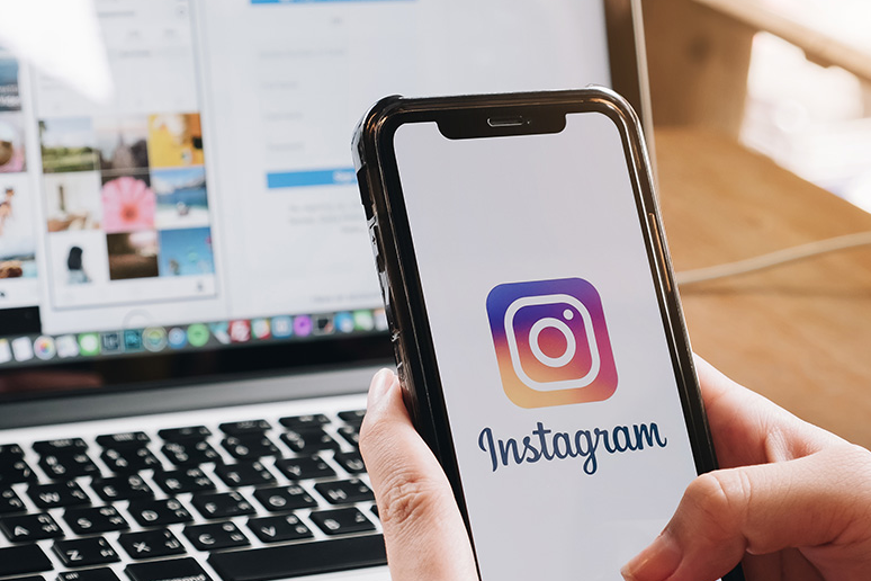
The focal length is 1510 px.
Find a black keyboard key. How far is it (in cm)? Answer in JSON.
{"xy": [299, 559], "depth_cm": 43.3}
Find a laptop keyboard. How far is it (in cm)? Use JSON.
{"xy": [120, 516], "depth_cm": 44.5}
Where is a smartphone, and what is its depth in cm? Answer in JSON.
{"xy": [551, 374], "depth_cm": 39.4}
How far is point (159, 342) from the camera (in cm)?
53.3
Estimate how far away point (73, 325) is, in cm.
52.7
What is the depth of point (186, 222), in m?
0.538
